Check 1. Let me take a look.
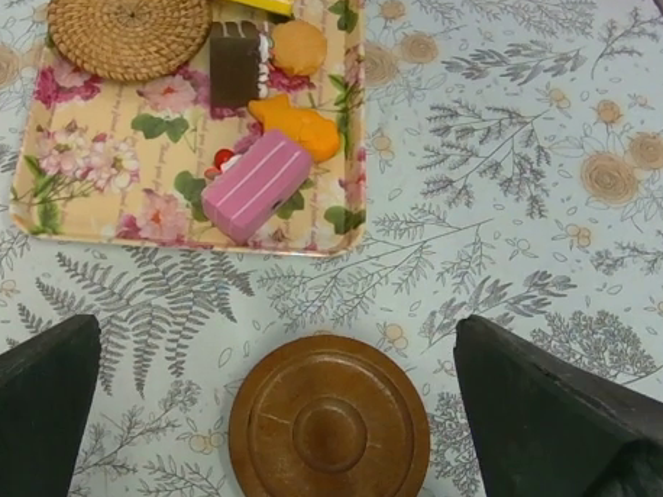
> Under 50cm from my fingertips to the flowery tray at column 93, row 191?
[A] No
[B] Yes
B
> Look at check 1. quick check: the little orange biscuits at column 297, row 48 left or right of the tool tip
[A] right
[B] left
A
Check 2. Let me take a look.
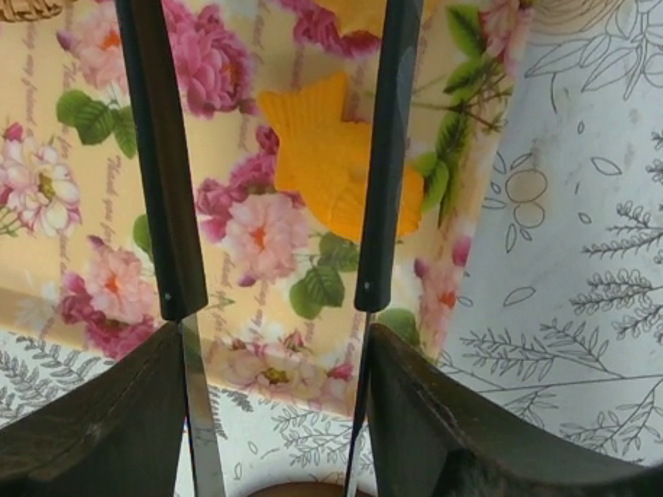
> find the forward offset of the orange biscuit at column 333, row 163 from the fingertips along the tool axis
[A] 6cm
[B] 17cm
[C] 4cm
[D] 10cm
A
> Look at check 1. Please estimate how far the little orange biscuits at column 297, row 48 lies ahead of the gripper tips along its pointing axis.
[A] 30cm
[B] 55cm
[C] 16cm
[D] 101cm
A
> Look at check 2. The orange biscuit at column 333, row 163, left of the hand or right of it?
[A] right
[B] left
A
